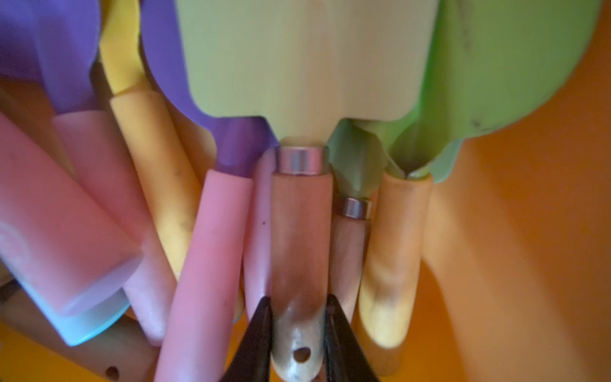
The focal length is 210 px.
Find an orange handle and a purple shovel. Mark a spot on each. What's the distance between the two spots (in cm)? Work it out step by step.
Orange handle: at (302, 276), depth ≈ 7.2 cm
Purple shovel: at (194, 349), depth ≈ 7.4 cm
Difference across the image ≈ 4.5 cm
Depth difference = 7.4 − 7.2 = 0.2 cm
Straight-line distance = √(difference across the image² + depth difference²) = √(4.5² + 0.2²) = 4.5 cm
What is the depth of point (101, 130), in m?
0.081
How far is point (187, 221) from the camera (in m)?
0.088
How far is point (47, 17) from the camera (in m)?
0.072
